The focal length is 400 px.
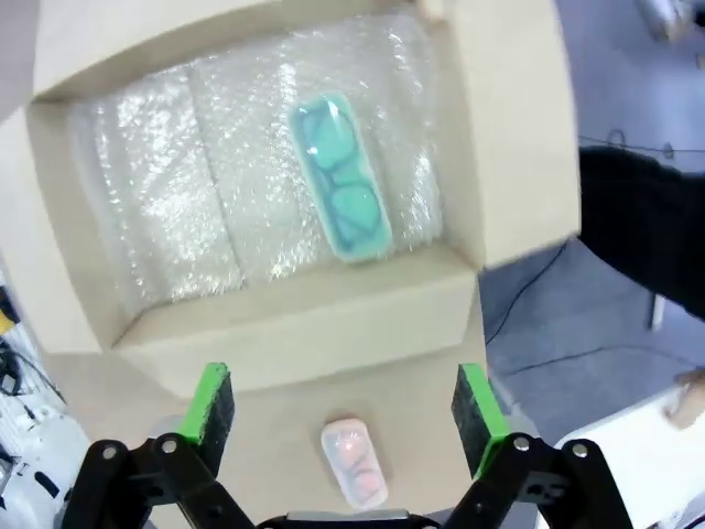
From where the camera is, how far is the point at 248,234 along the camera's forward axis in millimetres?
394

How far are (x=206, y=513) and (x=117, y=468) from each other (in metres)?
0.029

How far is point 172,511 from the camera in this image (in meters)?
0.545

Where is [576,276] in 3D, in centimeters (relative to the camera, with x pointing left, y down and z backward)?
(-86.7, 1.5, -137.9)

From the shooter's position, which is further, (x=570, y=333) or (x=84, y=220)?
(x=570, y=333)

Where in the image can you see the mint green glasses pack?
(342, 176)

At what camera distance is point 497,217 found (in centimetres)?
29.9

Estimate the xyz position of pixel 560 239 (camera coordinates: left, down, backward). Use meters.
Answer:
(-0.187, -0.029, -0.326)

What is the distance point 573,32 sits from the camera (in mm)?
1039

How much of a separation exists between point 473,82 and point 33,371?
900mm

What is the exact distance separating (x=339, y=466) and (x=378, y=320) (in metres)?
0.277

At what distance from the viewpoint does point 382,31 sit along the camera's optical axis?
332mm

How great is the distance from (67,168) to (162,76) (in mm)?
129

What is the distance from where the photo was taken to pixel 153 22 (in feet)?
0.778

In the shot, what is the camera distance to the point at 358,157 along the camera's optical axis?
35.2 cm

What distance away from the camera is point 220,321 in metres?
0.344

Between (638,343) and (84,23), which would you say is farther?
(638,343)
